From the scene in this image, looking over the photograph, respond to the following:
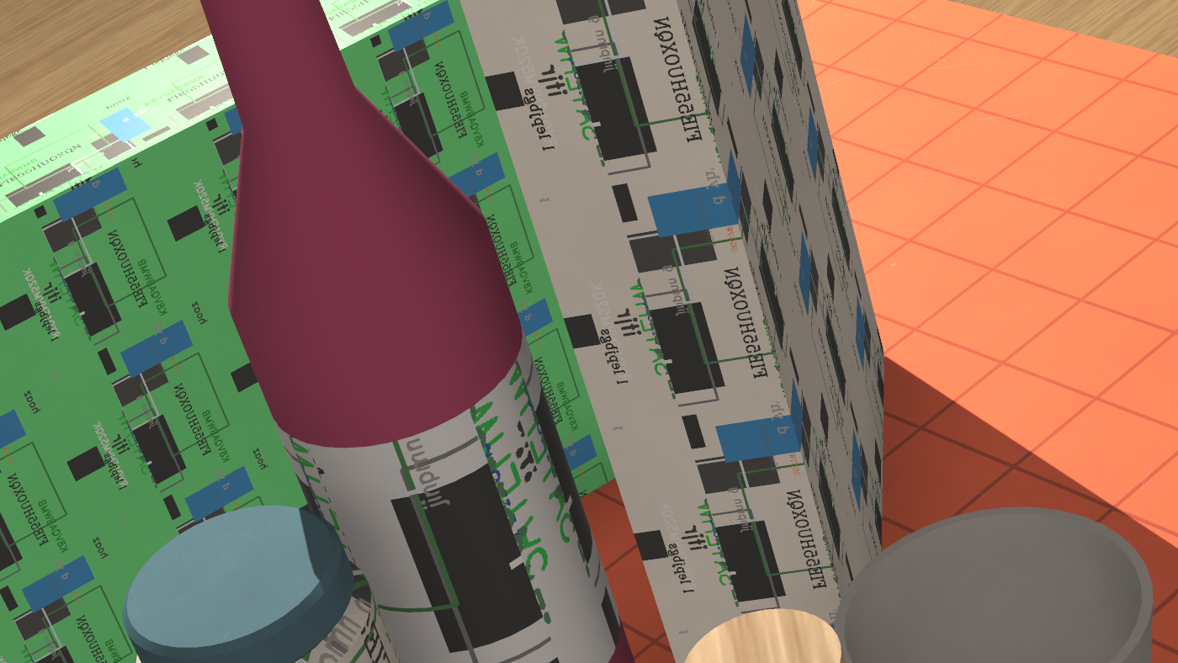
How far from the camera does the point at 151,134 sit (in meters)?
0.800

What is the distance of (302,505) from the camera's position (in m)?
0.869

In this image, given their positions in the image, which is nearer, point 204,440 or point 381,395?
point 381,395

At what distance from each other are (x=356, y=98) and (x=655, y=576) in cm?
16.9

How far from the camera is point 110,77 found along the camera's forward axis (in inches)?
139.97

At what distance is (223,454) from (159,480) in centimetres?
2.3

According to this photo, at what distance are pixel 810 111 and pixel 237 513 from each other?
9.80 inches

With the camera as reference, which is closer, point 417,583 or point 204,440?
point 417,583

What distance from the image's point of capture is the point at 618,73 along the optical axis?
667 mm

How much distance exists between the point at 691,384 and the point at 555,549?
2.86 inches

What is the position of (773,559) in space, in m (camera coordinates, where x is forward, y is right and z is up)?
(0.753, 0.053, -0.066)

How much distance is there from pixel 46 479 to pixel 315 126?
189mm

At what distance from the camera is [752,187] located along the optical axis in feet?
2.368

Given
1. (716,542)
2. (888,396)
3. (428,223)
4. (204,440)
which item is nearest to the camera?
(428,223)

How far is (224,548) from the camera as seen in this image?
720mm

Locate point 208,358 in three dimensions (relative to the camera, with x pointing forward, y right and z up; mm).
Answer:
(830, -121, -9)

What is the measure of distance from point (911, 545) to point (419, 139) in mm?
215

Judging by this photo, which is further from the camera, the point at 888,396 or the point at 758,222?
the point at 888,396

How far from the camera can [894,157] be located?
1.065m

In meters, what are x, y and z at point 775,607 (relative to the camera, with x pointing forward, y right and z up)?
(0.763, 0.055, -0.081)

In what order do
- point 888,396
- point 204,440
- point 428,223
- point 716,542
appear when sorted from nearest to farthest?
point 428,223, point 716,542, point 204,440, point 888,396

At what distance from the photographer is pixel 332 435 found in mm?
719

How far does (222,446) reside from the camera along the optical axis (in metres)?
0.845
